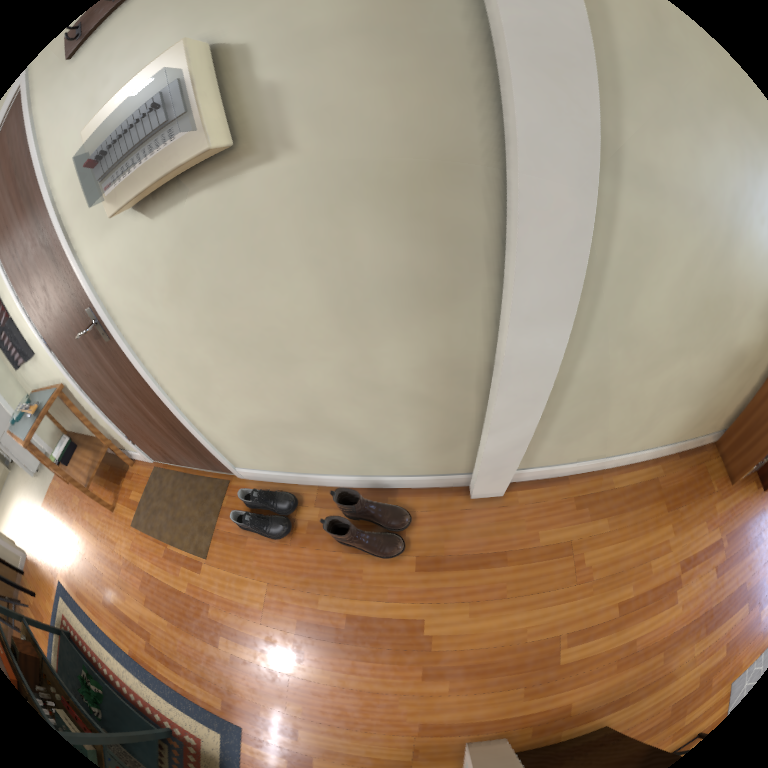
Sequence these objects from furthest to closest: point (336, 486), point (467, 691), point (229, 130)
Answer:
1. point (336, 486)
2. point (467, 691)
3. point (229, 130)

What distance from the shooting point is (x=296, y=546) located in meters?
1.047

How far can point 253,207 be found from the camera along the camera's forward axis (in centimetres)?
42.2

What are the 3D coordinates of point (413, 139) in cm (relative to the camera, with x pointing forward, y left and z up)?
(33.3, -4.6, 38.0)

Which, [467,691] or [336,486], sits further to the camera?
[336,486]

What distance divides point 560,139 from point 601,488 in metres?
1.308

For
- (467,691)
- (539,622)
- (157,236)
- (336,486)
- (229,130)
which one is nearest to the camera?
(229,130)

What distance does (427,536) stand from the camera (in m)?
1.015

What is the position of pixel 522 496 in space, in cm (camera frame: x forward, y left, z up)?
(105.0, -58.2, -47.2)

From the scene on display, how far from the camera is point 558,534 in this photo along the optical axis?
89.7 cm

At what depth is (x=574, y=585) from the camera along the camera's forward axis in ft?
2.409

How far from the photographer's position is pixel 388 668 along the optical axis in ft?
2.164

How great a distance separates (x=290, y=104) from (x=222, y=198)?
21.7cm

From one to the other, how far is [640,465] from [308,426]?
1.529 metres

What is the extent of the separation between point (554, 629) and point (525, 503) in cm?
55.3

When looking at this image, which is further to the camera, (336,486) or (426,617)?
(336,486)

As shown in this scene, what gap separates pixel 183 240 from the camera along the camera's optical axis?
0.460m

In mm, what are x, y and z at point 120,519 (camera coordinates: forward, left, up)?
(1150, 1700, -874)

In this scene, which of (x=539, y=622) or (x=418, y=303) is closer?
(x=418, y=303)

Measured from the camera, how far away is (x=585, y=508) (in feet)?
3.069

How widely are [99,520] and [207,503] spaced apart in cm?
112.0

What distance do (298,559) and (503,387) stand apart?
1.030m

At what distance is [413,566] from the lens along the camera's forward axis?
938mm
